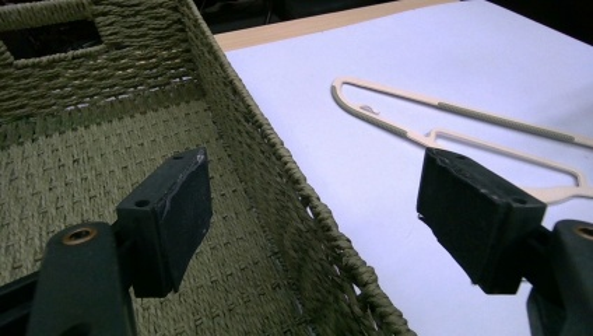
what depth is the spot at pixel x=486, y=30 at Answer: around 53.7 centimeters
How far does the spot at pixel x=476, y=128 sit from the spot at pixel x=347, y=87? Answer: around 16.5 centimeters
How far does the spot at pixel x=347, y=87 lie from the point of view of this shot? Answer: around 40.5 centimeters
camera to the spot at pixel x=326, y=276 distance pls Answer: around 15.1 centimeters
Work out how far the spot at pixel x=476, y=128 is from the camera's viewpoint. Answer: around 36.2 centimeters
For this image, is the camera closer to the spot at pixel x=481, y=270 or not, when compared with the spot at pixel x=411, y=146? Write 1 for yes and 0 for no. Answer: 1
